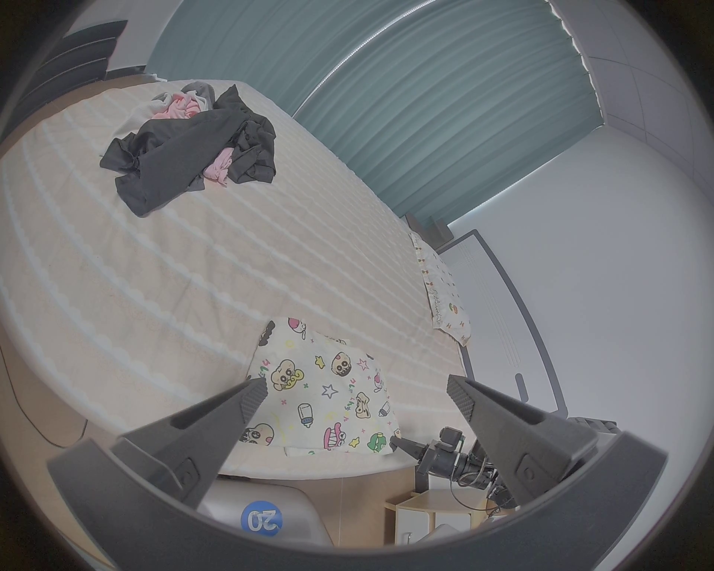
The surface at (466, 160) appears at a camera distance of 131.6 cm.
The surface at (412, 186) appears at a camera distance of 155.6 cm.
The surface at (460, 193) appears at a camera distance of 156.2 cm.
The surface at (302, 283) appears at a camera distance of 41.5 cm.
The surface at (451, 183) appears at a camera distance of 149.9 cm.
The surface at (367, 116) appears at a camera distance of 112.9 cm.
